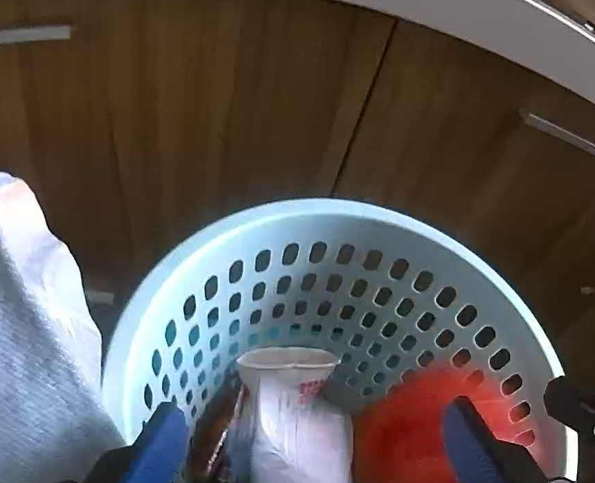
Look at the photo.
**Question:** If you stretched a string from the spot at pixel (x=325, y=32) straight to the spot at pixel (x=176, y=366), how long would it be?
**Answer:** ~0.244 metres

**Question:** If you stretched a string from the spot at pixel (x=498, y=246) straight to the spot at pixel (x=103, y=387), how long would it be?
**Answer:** ~0.419 metres

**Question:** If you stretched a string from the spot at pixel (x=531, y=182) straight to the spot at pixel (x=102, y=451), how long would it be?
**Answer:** ~0.407 metres

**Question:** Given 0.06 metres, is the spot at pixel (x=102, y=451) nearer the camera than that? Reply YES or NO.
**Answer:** NO

